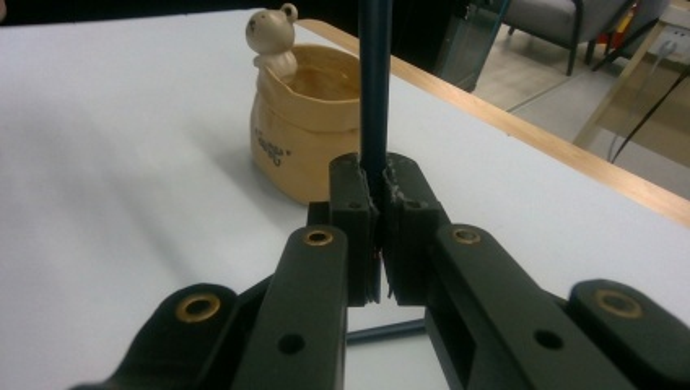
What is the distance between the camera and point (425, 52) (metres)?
1.414 metres

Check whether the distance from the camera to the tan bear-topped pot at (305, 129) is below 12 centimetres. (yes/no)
no

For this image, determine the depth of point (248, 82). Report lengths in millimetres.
347 millimetres

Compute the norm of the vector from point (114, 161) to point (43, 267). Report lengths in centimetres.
8.6 centimetres

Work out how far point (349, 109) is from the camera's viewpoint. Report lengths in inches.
7.3 inches

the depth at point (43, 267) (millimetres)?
170 millimetres

